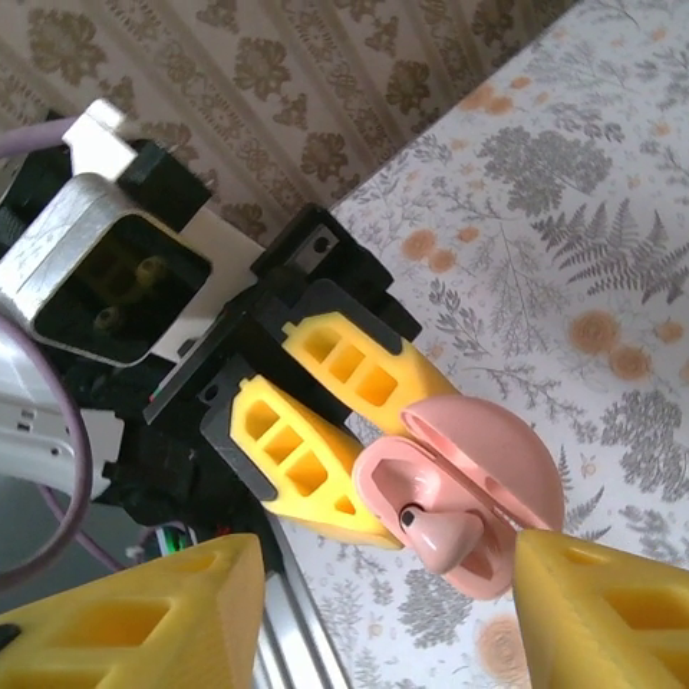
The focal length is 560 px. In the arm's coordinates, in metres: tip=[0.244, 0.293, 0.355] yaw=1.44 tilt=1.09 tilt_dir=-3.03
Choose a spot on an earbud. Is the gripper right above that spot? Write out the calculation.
Earbud: at (445, 537)
Where the gripper would land: (481, 604)
Gap right in the image: about -0.002 m
Gap up in the image: about 0.013 m
Image right, in the arm's axes = (cos(yaw), sin(yaw)) = (cos(1.44), sin(1.44)) = (0.130, 0.991)
Image up, in the arm's axes = (-sin(yaw), cos(yaw)) = (-0.991, 0.130)
Move = gap right * image right + gap up * image up = -0.002 * (0.130, 0.991) + 0.013 * (-0.991, 0.130) = (-0.013, 0.000) m
New position = tip + move = (0.244, 0.293) + (-0.013, 0.000) = (0.231, 0.293) m
Distance to move = sqrt((-0.013)^2 + 0.000^2) = 0.013 m
Lined up (within 0.02 m)? 0.013 < 0.02, so yes
